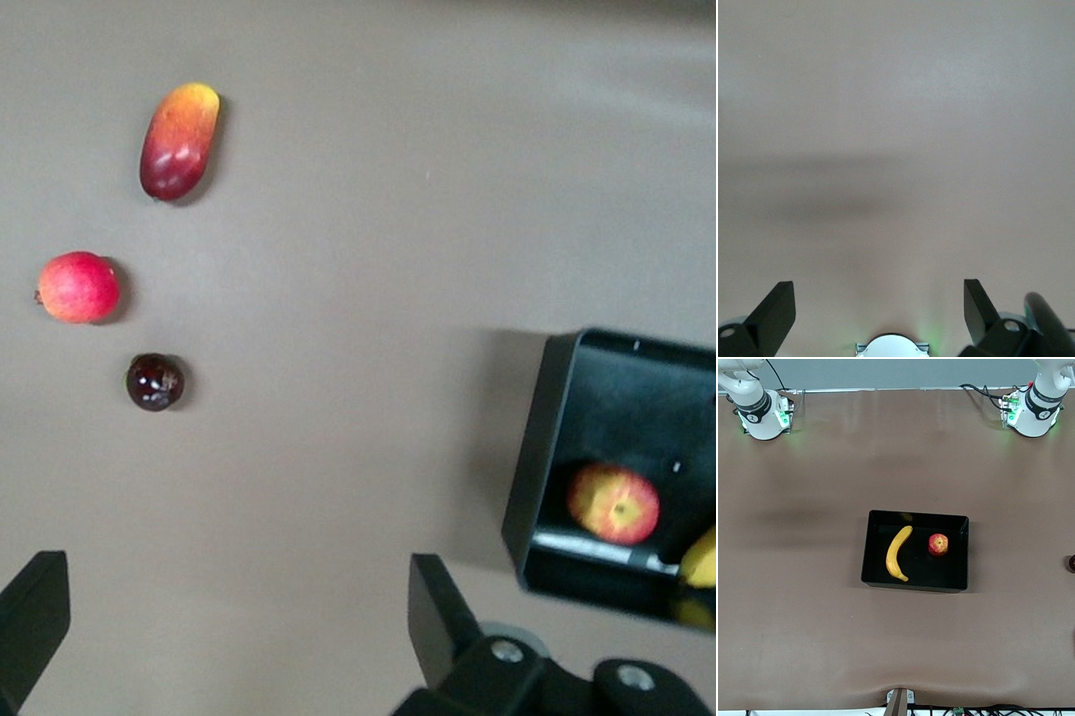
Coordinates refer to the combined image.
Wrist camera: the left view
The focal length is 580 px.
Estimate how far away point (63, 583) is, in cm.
14.8
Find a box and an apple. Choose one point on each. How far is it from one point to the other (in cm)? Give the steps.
Box: pixel (547, 446), depth ≈ 50.9 cm
Apple: pixel (613, 502), depth ≈ 52.4 cm
Offset across the image ≈ 8.7 cm
Depth offset = 52.4 - 50.9 = 1.5 cm
Straight-line distance = sqrt(offset across the image^2 + depth offset^2) = sqrt(8.7^2 + 1.5^2) = 8.8 cm
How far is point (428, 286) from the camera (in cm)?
59.3
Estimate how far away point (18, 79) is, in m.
0.631
